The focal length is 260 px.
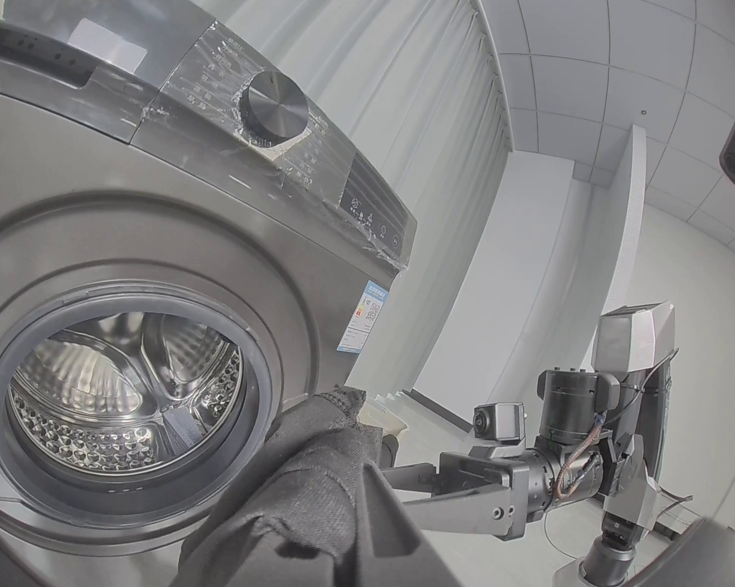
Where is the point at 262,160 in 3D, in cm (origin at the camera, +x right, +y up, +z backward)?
(-8.3, 11.1, -19.4)

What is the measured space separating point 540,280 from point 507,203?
34.48 inches

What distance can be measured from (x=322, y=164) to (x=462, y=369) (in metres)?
2.468

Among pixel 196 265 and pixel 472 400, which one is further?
pixel 472 400

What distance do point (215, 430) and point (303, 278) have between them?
0.293 m

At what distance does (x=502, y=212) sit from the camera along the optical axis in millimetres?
2587

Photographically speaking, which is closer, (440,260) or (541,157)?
(440,260)

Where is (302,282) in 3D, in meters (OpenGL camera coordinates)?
(-0.071, 0.013, -0.282)

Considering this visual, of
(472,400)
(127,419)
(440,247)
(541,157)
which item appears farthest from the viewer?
(541,157)

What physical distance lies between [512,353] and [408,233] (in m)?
2.318

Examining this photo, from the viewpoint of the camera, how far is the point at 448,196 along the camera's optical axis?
1729mm

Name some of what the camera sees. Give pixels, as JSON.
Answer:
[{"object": "garment", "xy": [308, 479]}]

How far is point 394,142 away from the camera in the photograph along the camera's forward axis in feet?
3.696

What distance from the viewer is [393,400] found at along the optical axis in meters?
2.204

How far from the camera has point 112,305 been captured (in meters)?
0.142

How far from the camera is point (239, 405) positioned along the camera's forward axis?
0.333 meters

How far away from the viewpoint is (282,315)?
11.19 inches

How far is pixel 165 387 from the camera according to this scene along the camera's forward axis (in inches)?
17.80
